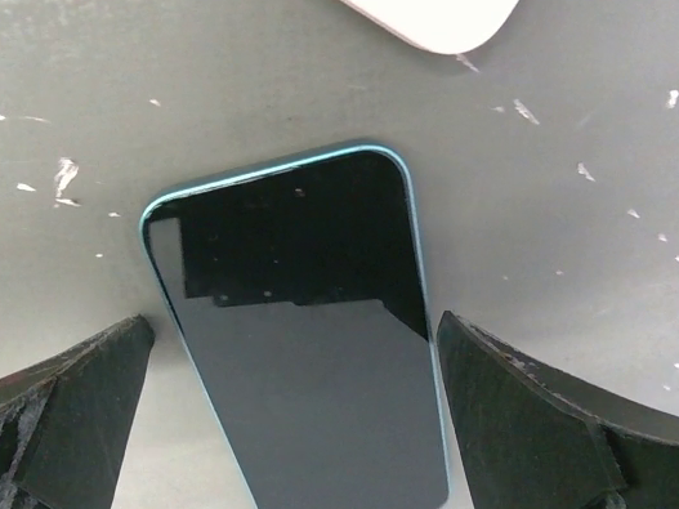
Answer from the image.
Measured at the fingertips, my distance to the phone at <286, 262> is 1in.
